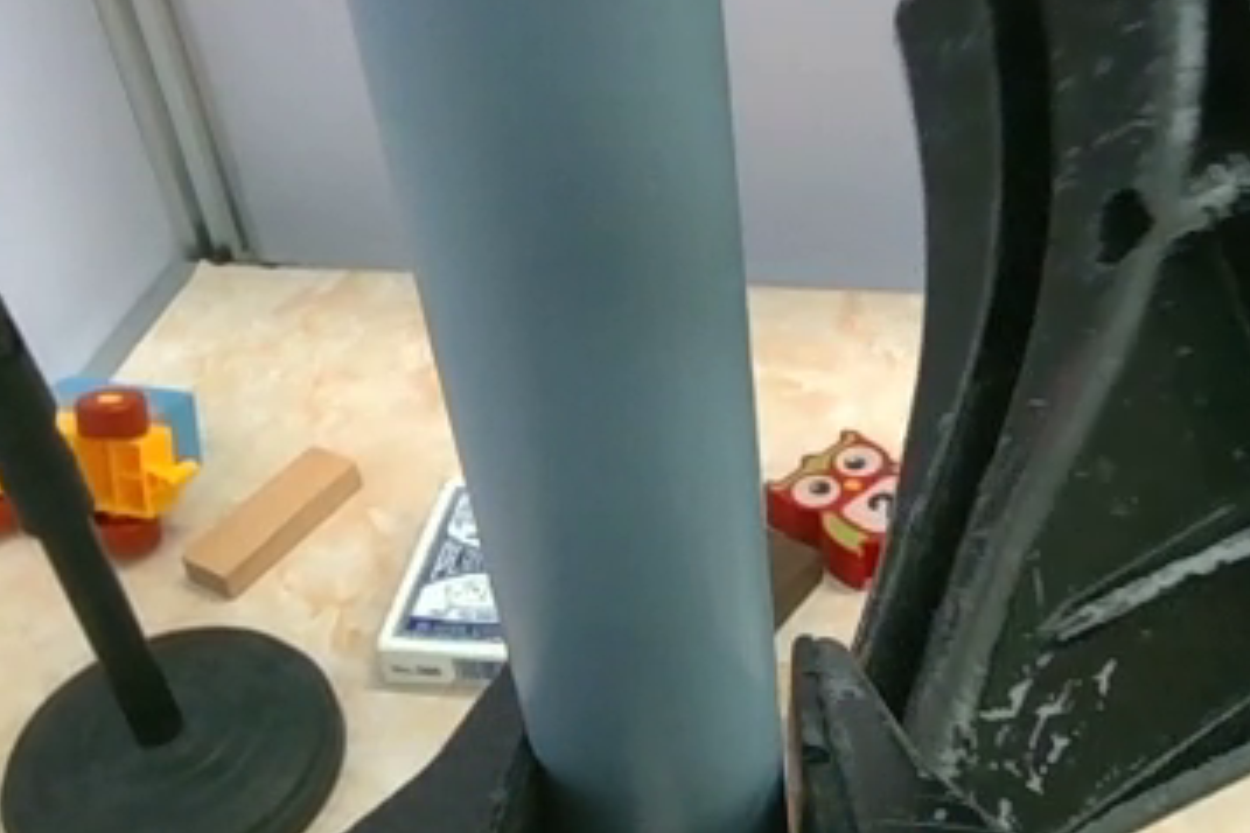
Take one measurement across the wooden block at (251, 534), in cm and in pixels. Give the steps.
Physical size ≈ 7.7 cm
Opposite edges: (198, 582), (339, 456)
Size in the image = √((339 − 198)² + (582 − 456)²) = 189 px
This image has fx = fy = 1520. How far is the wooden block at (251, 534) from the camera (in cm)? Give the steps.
Depth = focal length × physical size ÷ size in the image = 1520 × 7.7 ÷ 189 = 61.9 cm
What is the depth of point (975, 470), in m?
0.18
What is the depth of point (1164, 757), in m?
0.17
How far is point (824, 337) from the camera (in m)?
0.67
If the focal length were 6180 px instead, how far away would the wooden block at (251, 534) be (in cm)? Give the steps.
Depth = focal length × physical size ÷ size in the image = 6180 × 7.7 ÷ 189 = 251.8 cm
